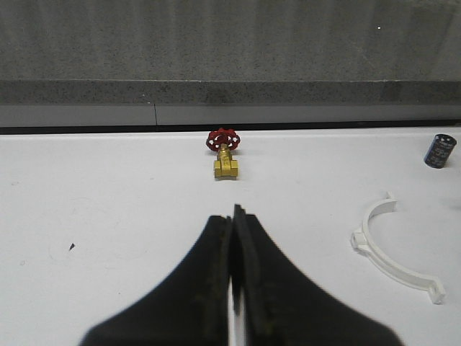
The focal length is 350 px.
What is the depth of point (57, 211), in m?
0.450
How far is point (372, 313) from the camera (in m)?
0.363
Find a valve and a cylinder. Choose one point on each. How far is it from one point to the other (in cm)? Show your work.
Valve: at (223, 140), depth ≈ 53.5 cm
Cylinder: at (444, 143), depth ≈ 51.4 cm
Difference in the image plane ≈ 31.9 cm
Depth difference = 53.5 − 51.4 = 2.1 cm
Total distance = √(difference in the image plane² + depth difference²) = √(31.9² + 2.1²) = 32.0 cm
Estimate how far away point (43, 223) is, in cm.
43.4
